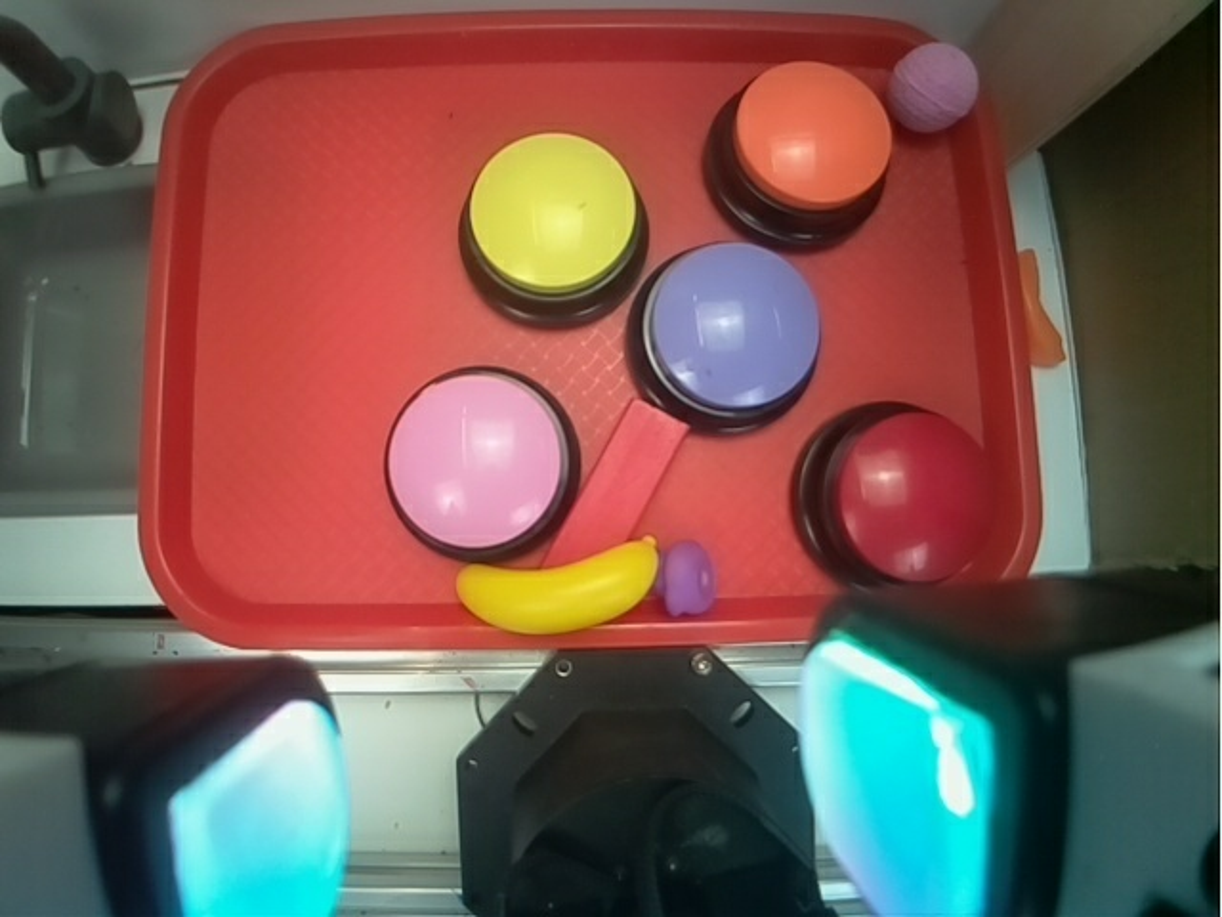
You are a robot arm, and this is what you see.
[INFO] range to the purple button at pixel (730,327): 0.262 m.
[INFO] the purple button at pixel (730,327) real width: 0.076 m.
